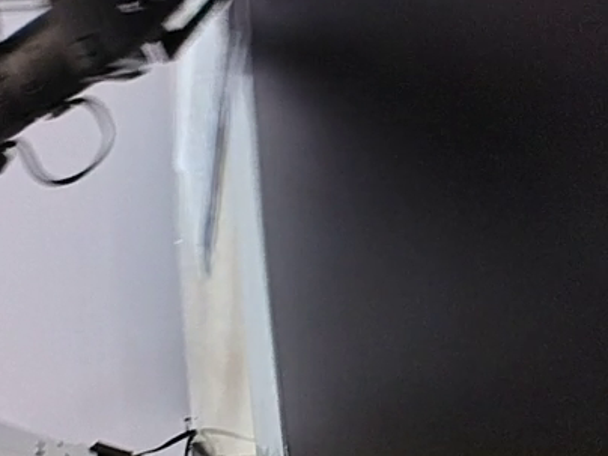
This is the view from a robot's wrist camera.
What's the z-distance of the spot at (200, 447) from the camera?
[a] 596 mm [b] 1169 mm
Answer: [a]
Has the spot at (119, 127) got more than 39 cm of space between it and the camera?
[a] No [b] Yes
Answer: [b]
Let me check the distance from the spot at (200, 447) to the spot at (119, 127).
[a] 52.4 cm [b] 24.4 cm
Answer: [a]
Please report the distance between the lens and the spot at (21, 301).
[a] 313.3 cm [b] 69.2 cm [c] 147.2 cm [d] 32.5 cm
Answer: [b]
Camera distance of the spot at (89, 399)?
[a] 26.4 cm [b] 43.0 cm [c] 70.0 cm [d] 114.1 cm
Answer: [c]
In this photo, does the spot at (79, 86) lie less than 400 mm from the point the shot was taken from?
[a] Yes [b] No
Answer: [a]
